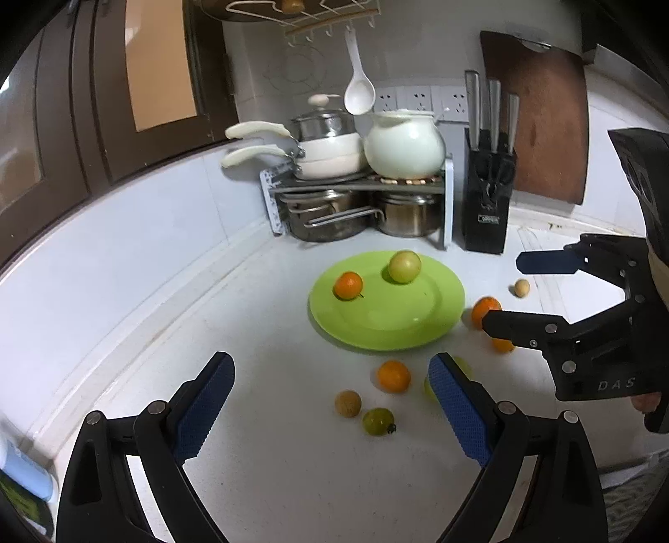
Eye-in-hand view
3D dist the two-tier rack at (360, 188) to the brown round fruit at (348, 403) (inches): 14.5
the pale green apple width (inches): 1.9
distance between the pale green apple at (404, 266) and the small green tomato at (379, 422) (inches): 9.0
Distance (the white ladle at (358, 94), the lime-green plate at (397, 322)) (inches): 17.8
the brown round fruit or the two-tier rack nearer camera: brown round fruit
